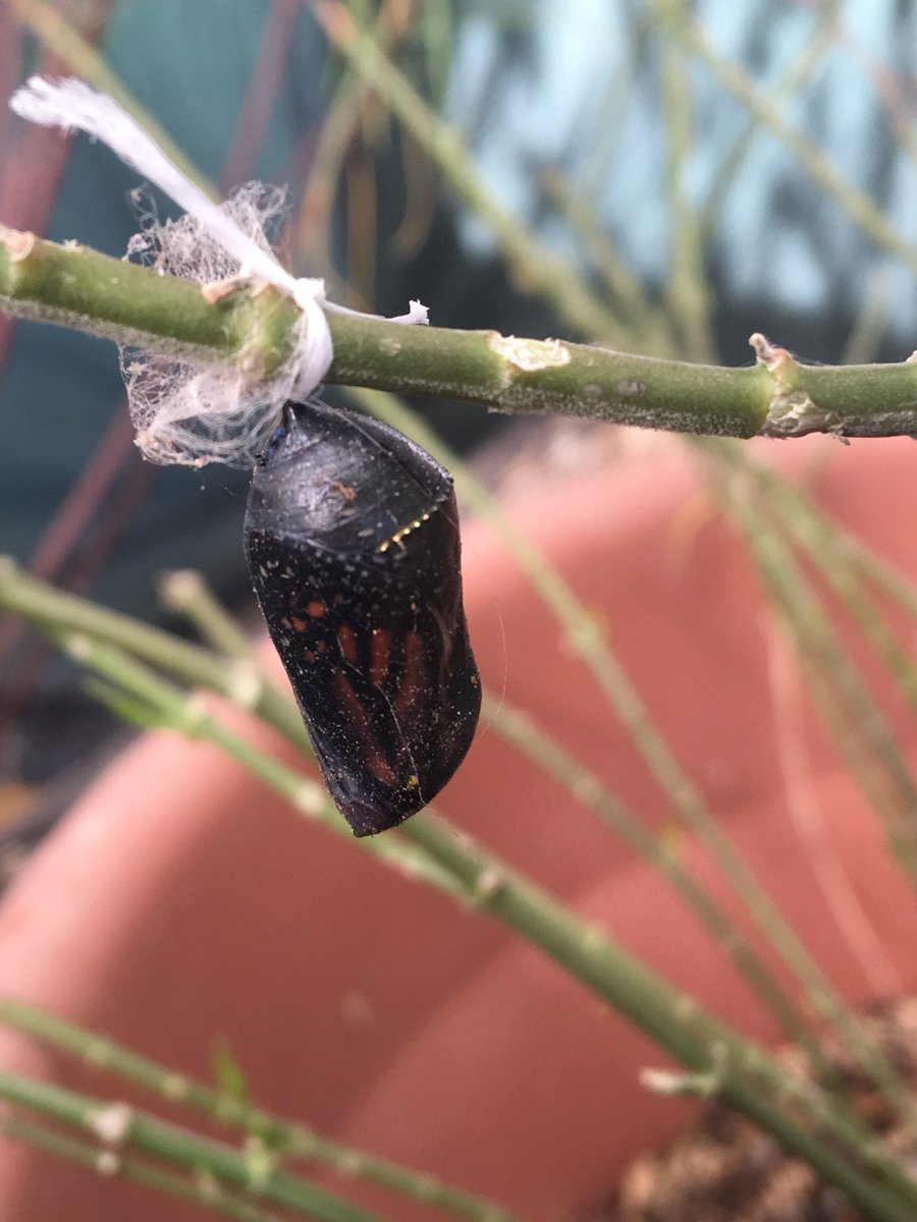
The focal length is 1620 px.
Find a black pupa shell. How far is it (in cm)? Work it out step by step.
Position in the image: (366, 605)
Edge pixels: (325, 407), (406, 818)
Apparent size = sqrt((406 - 325)^2 + (818 - 407)^2) = 419 px
Actual size ≈ 2.7 cm
Distance = focal length * actual size / apparent size = 1620 * 2.7 / 419 = 10.4 cm
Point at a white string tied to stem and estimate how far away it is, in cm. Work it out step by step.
Position in the image: (201, 256)
Edge pixels: (75, 79), (259, 446)
Apparent size = sqrt((259 - 75)^2 + (446 - 79)^2) = 411 px
Actual size ≈ 2.3 cm
Distance = focal length * actual size / apparent size = 1620 * 2.3 / 411 = 9.1 cm
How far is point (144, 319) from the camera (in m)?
0.08
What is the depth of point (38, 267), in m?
0.08
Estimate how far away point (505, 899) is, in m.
0.14
